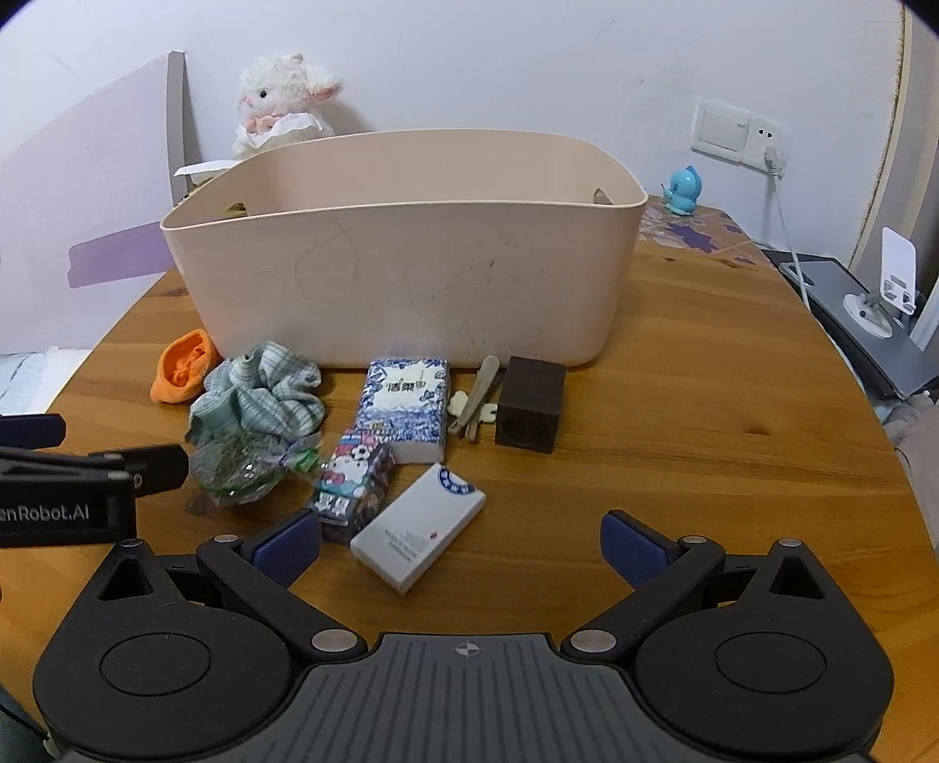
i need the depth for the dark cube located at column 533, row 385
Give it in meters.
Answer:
Depth: 0.229 m.
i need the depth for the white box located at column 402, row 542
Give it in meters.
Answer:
Depth: 0.185 m.
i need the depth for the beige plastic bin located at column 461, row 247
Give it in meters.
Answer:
Depth: 0.203 m.
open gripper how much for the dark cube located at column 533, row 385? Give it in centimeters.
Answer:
That'd be about 3.2 cm.
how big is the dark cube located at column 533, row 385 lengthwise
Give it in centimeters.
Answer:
4.9 cm.
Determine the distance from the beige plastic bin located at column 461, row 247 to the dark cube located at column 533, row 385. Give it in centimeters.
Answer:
Roughly 8.0 cm.
